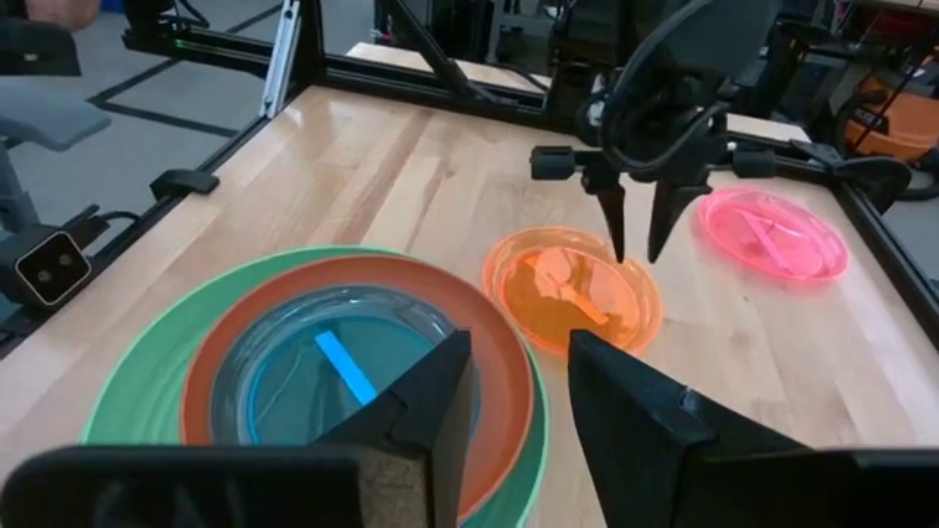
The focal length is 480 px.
Tell me whether the jaws would still fall short of the small orange plate @ 555,280 once pushed 0.12 m along their axis. Write 1 for yes and 0 for no. 1
Looking at the image, how far left or right of the fingertips is the small orange plate @ 555,280, in m? 0.065 right
Operator question: is the red-orange plate @ 399,273 on the right of the gripper? Write 1 for yes and 0 for no. 0
How far must the jaws travel forward to reach the level of the red-orange plate @ 399,273, in m? Digits only. 0.225
